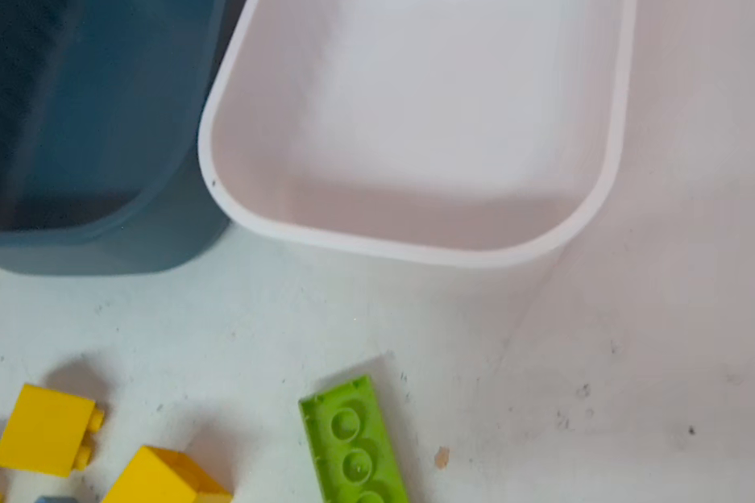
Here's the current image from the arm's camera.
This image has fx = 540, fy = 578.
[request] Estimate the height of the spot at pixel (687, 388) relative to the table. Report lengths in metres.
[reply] 0.000
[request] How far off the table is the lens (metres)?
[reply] 0.234
